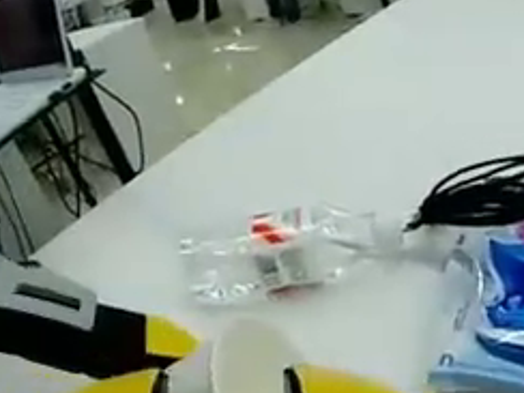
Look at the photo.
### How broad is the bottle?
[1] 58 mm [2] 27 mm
1

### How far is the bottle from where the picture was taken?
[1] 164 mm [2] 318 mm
2

